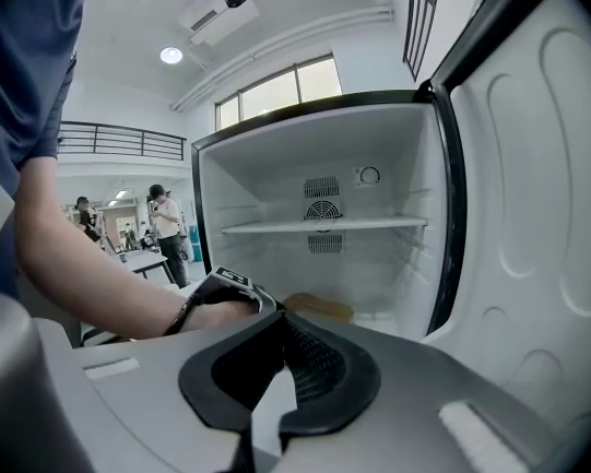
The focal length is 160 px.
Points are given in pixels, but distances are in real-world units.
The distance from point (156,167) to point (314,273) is 180.7 inches.
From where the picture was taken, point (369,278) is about 15.9 inches away.
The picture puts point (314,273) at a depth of 17.8 inches.
